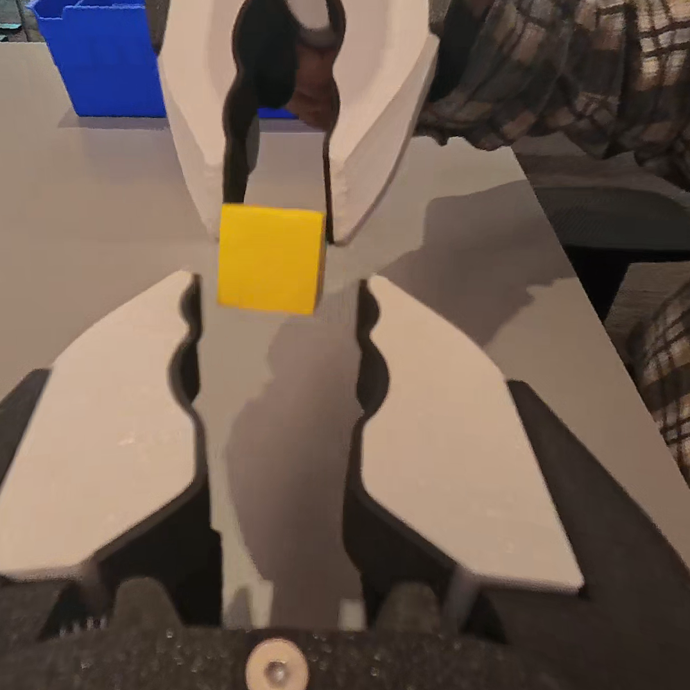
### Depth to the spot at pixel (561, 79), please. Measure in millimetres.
~297 millimetres.

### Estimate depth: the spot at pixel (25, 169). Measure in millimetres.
~412 millimetres.

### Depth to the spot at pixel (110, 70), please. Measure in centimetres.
~44.6 centimetres.

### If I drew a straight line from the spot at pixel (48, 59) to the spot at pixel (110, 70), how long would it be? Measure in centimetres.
~22.2 centimetres.

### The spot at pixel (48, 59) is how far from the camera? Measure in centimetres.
~58.0 centimetres.

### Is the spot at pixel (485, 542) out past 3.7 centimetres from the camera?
Yep.

